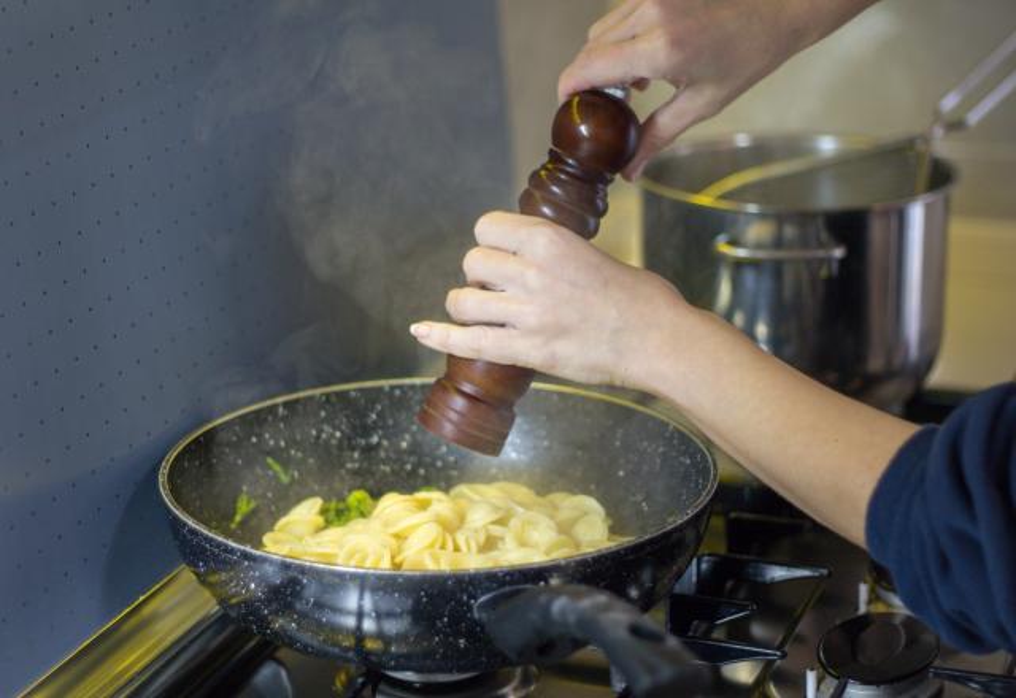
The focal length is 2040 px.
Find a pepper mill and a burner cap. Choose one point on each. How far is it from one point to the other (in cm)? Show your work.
Pepper mill: pixel (562, 203), depth ≈ 113.2 cm
Burner cap: pixel (878, 649), depth ≈ 120.6 cm
Gap across the image ≈ 32.1 cm
Depth gap = 120.6 − 113.2 = 7.4 cm
Distance = √(gap across the image² + depth gap²) = √(32.1² + 7.4²) = 32.9 cm
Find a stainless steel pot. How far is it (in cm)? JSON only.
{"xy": [810, 256], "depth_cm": 149.4}
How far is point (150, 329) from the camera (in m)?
1.25
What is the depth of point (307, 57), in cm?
137.5
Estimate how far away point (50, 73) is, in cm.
114.6
